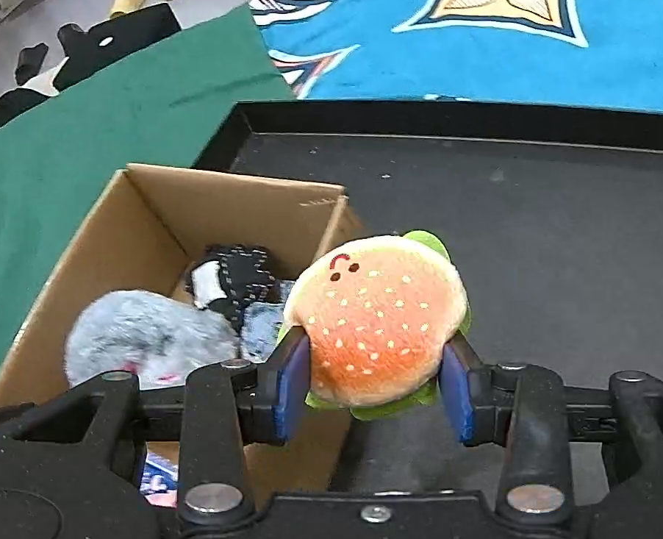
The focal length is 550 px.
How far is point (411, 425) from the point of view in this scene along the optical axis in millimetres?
280

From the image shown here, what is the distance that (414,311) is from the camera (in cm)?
13.1

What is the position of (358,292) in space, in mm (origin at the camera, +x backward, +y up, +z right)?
(-135, -6, 7)

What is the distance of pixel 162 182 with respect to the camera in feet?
0.996

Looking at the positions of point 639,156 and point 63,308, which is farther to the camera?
point 639,156

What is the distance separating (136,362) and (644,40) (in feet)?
1.453

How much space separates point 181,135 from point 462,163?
0.278 meters

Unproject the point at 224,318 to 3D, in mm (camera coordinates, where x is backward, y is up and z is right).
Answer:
(-304, -28, -60)

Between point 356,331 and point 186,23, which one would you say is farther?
point 186,23

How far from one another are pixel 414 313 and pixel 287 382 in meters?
0.039

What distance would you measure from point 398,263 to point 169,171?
0.647 ft

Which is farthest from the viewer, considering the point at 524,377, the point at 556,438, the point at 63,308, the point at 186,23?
the point at 186,23

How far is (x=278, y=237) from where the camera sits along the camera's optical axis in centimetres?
30.1

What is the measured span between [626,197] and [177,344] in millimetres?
274

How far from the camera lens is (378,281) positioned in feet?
0.444

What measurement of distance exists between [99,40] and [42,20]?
1.439 m

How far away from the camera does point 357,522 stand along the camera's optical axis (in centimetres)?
5.8

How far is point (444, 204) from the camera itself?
0.347m

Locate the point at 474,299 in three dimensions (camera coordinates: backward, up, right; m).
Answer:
(-0.305, -0.018, 0.081)

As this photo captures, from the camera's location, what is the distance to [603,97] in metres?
0.360

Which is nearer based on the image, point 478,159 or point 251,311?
point 251,311

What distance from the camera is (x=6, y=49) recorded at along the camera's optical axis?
219.5 centimetres

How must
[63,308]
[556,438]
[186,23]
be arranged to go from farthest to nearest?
[186,23]
[63,308]
[556,438]
